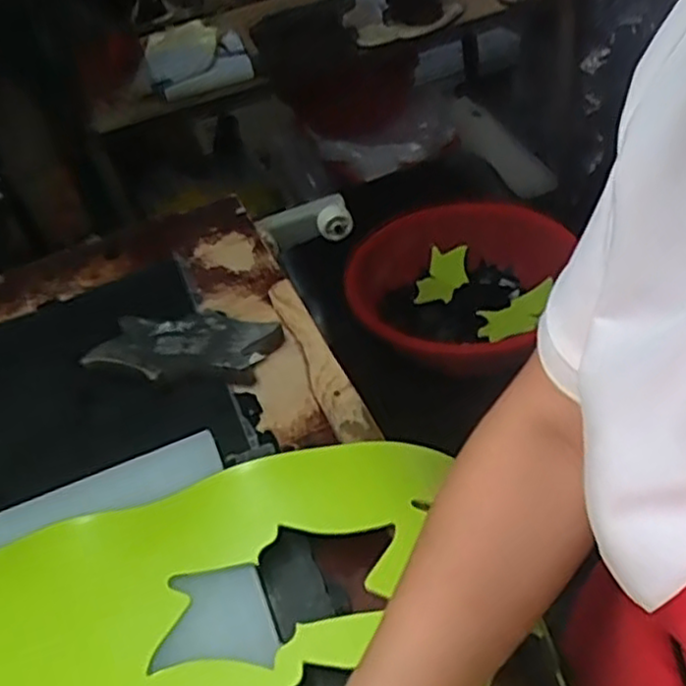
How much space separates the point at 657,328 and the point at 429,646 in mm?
187

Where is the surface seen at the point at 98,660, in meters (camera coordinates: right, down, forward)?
(-0.156, 0.204, 0.462)

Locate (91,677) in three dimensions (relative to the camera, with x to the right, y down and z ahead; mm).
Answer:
(-158, 211, 455)

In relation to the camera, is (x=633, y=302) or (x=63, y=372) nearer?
(x=633, y=302)

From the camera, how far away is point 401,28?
65.29 inches

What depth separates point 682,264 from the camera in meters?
0.27

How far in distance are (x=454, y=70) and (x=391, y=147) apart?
21.10 inches

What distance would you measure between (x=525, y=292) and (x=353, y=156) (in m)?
0.80

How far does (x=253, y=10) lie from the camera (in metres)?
1.51

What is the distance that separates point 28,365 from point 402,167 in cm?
129.3

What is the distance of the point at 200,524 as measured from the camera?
51.8 cm

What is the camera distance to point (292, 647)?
450mm

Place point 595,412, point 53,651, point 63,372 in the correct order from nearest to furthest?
point 595,412 → point 53,651 → point 63,372

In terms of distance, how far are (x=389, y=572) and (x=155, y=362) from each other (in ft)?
1.03

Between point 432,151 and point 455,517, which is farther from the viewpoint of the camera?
point 432,151

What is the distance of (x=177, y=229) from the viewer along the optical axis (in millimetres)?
884

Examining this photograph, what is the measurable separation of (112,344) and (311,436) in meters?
0.22

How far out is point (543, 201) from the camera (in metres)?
1.97

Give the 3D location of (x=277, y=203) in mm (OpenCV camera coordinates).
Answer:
(-160, -341, 1772)

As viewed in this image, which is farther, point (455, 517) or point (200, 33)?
point (200, 33)

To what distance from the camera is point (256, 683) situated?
44.3cm

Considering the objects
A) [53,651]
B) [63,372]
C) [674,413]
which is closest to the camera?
[674,413]

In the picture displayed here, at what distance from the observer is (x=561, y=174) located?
1965 mm
